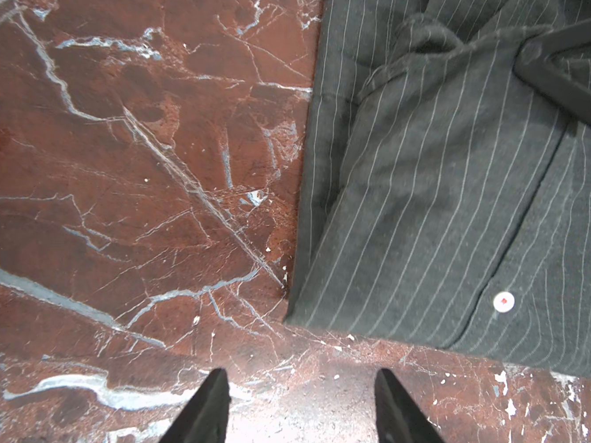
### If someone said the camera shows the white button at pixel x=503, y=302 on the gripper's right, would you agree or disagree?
agree

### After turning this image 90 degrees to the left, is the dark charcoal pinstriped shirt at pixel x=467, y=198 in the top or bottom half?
top

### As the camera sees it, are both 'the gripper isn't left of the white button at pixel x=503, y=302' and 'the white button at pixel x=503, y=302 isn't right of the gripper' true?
no

